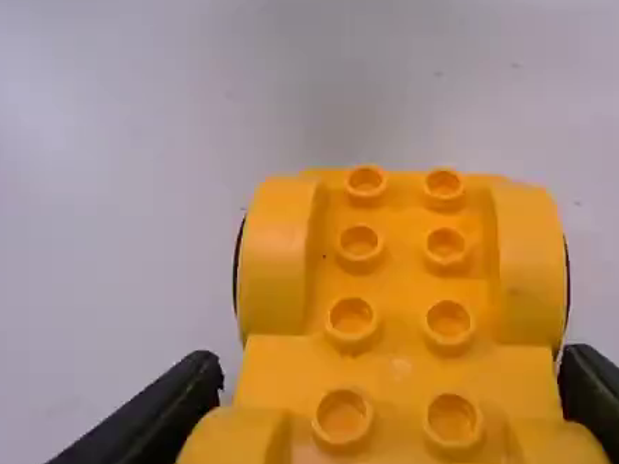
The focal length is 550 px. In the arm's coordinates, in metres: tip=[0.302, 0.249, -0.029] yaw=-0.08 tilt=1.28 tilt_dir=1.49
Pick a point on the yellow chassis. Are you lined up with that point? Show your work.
Yellow chassis: pixel (402, 241)
Spot straight below the gripper: (394, 379)
Offset right in the image ≈ 0.001 m
Offset up in the image ≈ 0.021 m
Image right, in the arm's axes = (cos(yaw), sin(yaw)) = (cos(-0.08), sin(-0.08)) = (0.997, -0.080)
Image up, in the arm's axes = (-sin(yaw), cos(yaw)) = (0.080, 0.997)
Move = offset right × image right + offset up × image up = 0.001 × (0.997, -0.080) + 0.021 × (0.080, 0.997) = (0.003, 0.021) m
New position = tip + move = (0.302, 0.249) + (0.003, 0.021) = (0.305, 0.270) m
Length of the move = √(0.003² + 0.021²) = 0.021 m
Lined up (within 0.02 m)? 0.021 ≥ 0.02, so no
